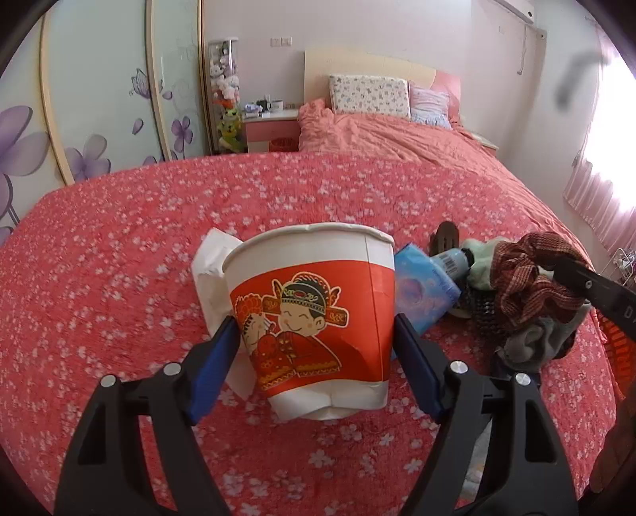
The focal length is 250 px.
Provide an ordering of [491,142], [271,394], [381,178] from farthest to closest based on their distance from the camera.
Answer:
1. [491,142]
2. [381,178]
3. [271,394]

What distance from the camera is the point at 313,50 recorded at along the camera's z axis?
140.9 centimetres

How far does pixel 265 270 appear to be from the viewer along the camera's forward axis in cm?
10.0

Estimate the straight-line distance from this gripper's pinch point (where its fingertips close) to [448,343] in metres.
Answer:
0.106

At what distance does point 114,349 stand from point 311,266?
17.2 cm

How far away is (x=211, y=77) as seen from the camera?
1.408 metres

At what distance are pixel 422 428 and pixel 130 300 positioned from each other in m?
0.242

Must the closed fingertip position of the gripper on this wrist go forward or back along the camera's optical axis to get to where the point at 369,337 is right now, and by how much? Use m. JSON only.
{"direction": "back", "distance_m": 0.038}

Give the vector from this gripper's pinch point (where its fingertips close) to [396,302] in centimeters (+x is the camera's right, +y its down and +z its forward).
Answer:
(5.0, -0.8, 1.4)

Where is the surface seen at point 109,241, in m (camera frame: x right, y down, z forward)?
(-0.248, -0.021, 0.215)

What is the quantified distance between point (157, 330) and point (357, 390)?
150 millimetres

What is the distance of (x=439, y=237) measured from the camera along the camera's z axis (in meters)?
0.208

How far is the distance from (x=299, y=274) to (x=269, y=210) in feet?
0.581

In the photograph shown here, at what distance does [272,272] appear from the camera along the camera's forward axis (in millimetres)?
99

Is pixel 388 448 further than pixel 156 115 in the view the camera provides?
No

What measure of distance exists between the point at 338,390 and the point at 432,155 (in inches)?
54.21

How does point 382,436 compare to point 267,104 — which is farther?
point 267,104

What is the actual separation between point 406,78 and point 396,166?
6.375 ft

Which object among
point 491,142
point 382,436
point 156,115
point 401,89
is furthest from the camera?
point 491,142

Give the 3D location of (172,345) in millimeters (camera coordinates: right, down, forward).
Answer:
(-101, 61, 144)

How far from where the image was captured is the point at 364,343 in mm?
91

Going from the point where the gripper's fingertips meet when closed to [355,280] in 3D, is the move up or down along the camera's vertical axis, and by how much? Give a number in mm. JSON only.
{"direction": "up", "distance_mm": 26}

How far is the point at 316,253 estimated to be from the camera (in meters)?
0.099

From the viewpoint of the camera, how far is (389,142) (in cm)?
121.5

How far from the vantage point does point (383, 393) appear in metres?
0.091

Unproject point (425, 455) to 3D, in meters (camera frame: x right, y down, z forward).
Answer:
(0.066, 0.118, 0.100)

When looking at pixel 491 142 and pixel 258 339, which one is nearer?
pixel 258 339
